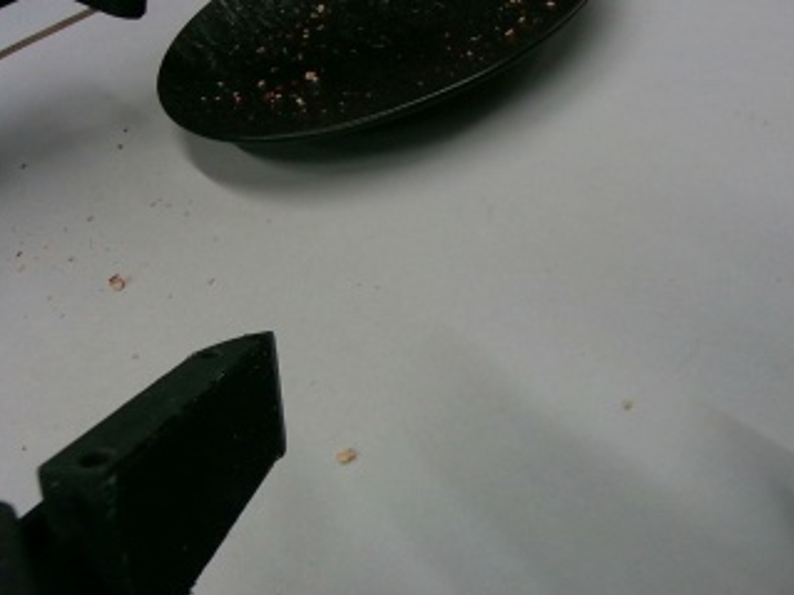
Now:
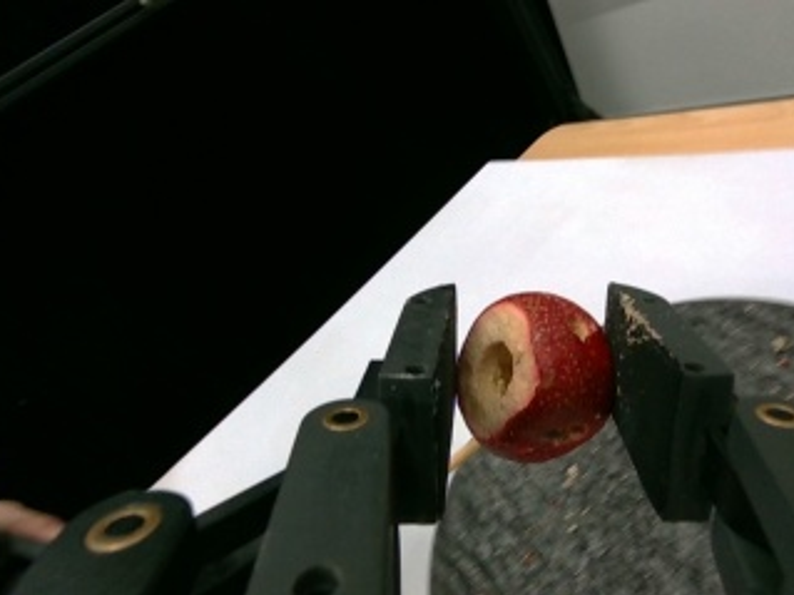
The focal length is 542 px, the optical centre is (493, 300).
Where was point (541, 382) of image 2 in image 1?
moved
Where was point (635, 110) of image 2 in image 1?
out of view
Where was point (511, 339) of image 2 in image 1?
moved
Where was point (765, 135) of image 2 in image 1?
out of view
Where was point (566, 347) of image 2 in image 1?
moved
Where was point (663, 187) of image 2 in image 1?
out of view
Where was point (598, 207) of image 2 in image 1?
out of view
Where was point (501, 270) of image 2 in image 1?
out of view
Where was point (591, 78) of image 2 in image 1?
out of view
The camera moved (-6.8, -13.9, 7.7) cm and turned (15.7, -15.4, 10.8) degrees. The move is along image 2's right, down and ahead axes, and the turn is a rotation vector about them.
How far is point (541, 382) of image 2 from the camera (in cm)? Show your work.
Same point in image 1: it moved, so can't triangulate
Depth by eye: about 8.8 cm
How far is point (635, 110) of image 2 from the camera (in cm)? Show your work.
Same point in image 1: out of view, so can't triangulate
Depth by eye: about 179.9 cm
